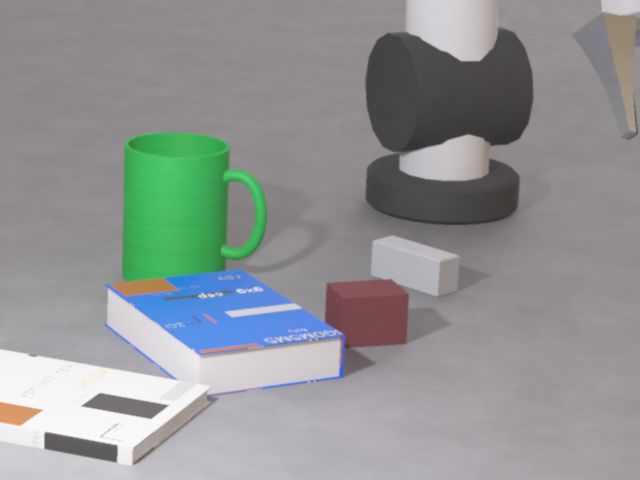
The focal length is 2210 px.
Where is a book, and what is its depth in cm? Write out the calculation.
Pixel: (224, 332)
Edge pixels: (128, 343), (322, 322)
Size in the image = √((322 - 128)² + (343 - 322)²) = 195 px
Actual size ≈ 15.0 cm
Depth = focal length · actual size / size in the image = 2210 · 15.0 / 195 = 170.0 cm
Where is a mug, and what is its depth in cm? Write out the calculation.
Pixel: (181, 206)
Edge pixels: (123, 207), (266, 207)
Size in the image = 266 - 123 = 143 px
Actual size ≈ 11.7 cm
Depth = focal length · actual size / size in the image = 2210 · 11.7 / 143 = 180.8 cm
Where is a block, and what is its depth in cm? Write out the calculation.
Pixel: (415, 266)
Edge pixels: (372, 253), (457, 278)
Size in the image = √((457 - 372)² + (278 - 253)²) = 89 px
Actual size ≈ 7.8 cm
Depth = focal length · actual size / size in the image = 2210 · 7.8 / 89 = 193.7 cm
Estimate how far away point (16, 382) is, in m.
1.541
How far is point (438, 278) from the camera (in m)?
1.805
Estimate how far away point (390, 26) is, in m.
2.936
